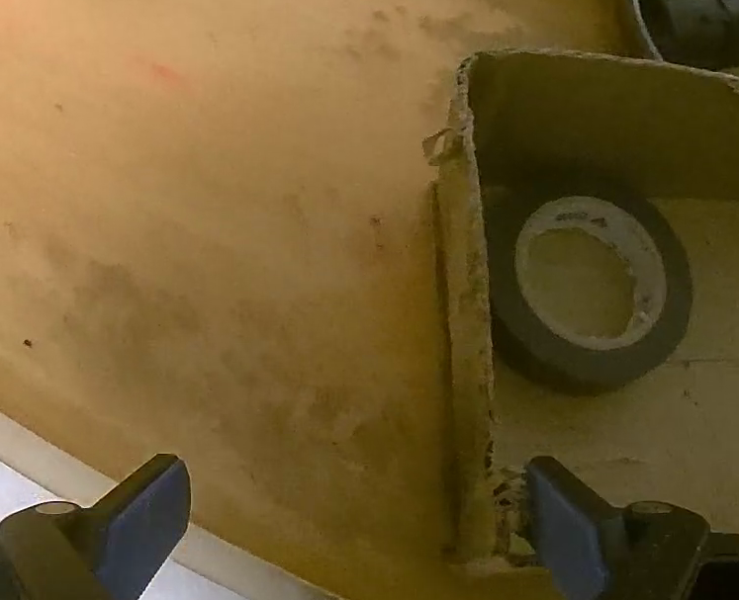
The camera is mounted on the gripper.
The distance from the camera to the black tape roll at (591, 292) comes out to 23.9 cm.
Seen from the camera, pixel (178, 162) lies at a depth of 25.1 cm.
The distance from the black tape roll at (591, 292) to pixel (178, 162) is 14.9 cm.
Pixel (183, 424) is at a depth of 21.9 cm.
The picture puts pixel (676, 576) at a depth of 8.0 cm.
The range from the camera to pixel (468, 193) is 17.2 cm.
